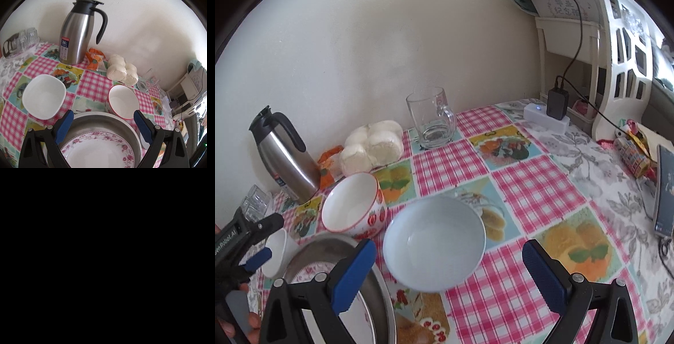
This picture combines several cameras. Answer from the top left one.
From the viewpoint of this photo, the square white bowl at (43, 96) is nineteen centimetres away.
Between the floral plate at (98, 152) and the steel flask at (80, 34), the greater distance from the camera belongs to the steel flask.
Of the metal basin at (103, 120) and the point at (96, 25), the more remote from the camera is the point at (96, 25).
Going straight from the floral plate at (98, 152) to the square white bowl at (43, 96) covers twenty-two centimetres.
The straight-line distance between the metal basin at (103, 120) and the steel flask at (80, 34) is twenty-seven centimetres.
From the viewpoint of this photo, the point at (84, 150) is fourteen centimetres away.
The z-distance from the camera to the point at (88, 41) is twenty-eight centimetres.
